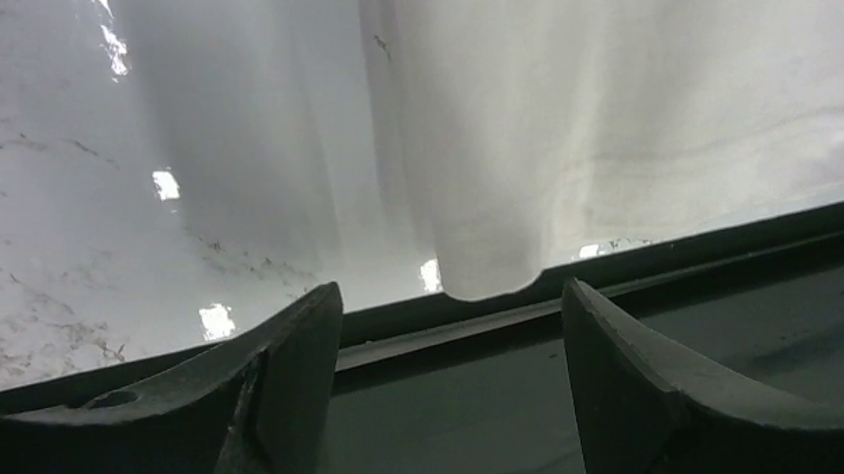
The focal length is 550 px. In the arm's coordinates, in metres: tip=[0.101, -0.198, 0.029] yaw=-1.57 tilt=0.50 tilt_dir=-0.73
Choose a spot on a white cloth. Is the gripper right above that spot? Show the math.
White cloth: at (634, 65)
Going straight down, the gripper lands at: (422, 256)
Offset right in the image ~ 0.065 m
Offset up in the image ~ 0.053 m
Image right, in the arm's axes = (cos(yaw), sin(yaw)) = (cos(-1.57), sin(-1.57)) = (0.001, -1.000)
Image up, in the arm's axes = (-sin(yaw), cos(yaw)) = (1.000, 0.001)
Move = offset right * image right + offset up * image up = 0.065 * (0.001, -1.000) + 0.053 * (1.000, 0.001) = (0.053, -0.065) m
Goal = tip + move = (0.101, -0.198) + (0.053, -0.065) = (0.154, -0.263) m
Length of the move = sqrt(0.053**2 + (-0.065)**2) = 0.084 m
Lined up (within 0.02 m)? 0.084 >= 0.02, so no
